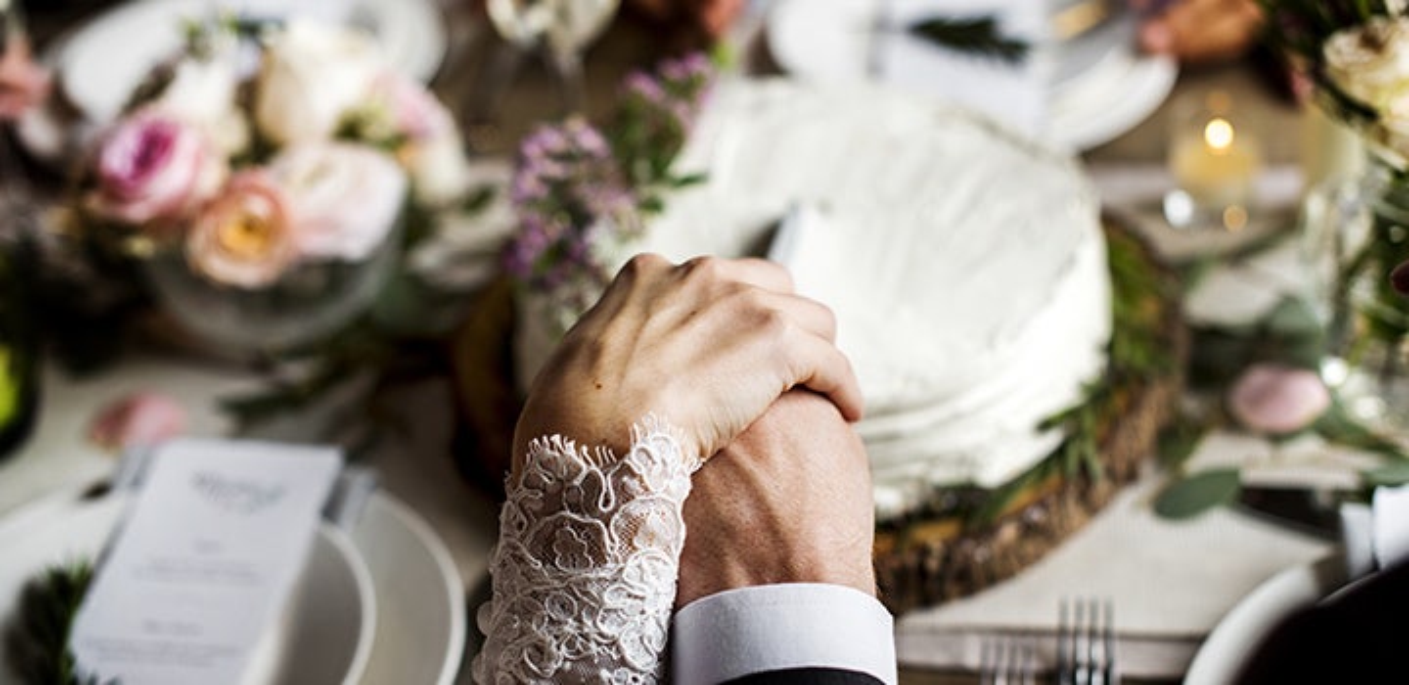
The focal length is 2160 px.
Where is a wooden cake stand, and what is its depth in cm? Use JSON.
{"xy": [932, 533], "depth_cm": 106.8}
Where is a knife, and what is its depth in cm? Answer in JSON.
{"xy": [1296, 507], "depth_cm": 110.3}
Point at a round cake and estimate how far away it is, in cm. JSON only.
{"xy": [909, 269], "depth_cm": 110.9}
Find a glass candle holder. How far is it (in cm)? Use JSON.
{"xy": [1212, 165], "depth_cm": 128.5}
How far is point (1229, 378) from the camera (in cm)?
118.9
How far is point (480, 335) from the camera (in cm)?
118.2
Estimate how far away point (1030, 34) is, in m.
1.37
